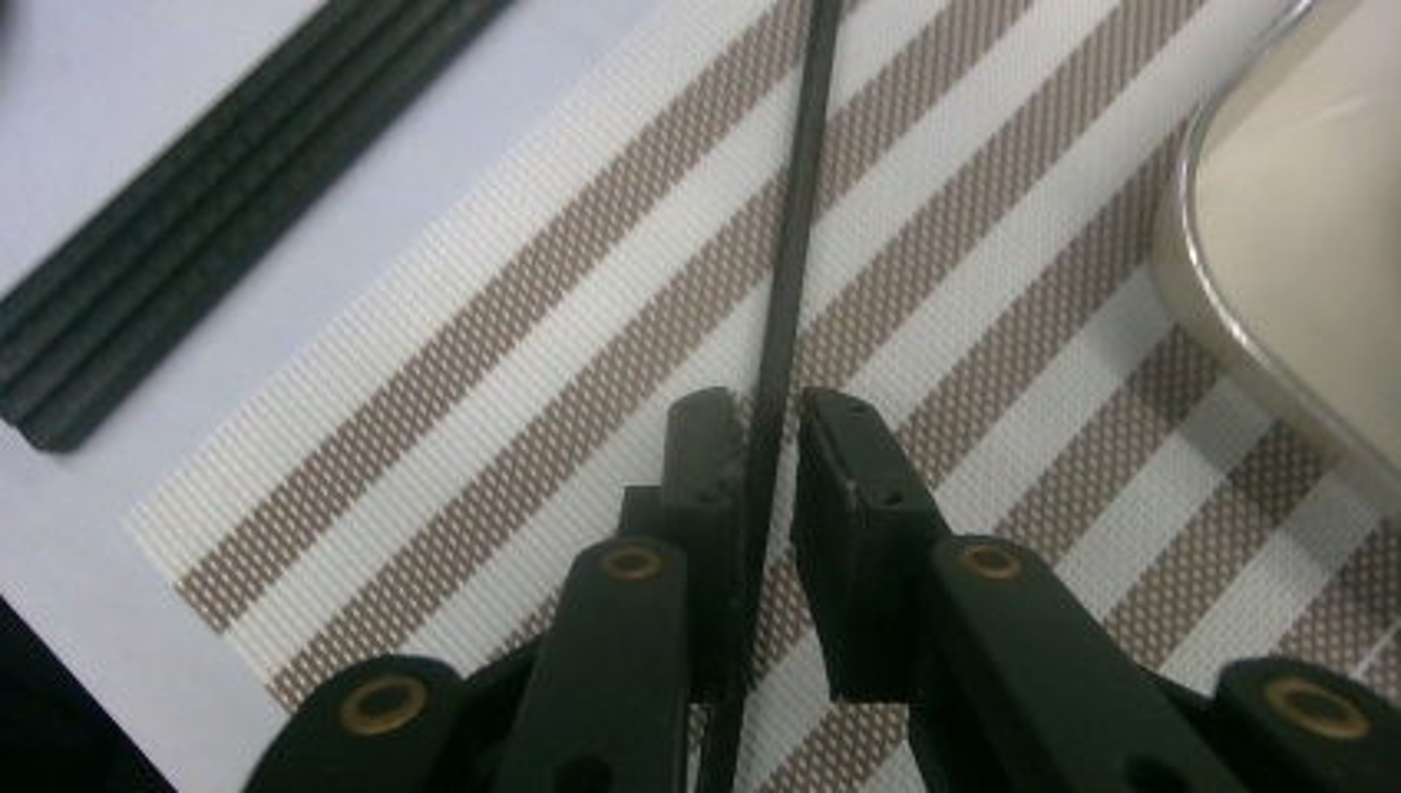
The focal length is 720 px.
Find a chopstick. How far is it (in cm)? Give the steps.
Pixel: (213, 213)
Endpoints: (183, 142), (275, 232)
Apparent size = √((275 - 183)² + (232 - 142)²) = 129 px
Actual size ≈ 2.3 cm
Distance from the camera = focal length × actual size / apparent size = 720 × 2.3 / 129 = 12.8 cm
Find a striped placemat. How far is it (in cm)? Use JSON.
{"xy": [371, 523], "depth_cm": 11.9}
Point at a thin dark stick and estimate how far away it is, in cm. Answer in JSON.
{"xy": [804, 160], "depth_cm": 12.5}
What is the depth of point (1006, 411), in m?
0.12
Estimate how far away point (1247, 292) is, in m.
0.12
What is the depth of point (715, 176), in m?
0.13
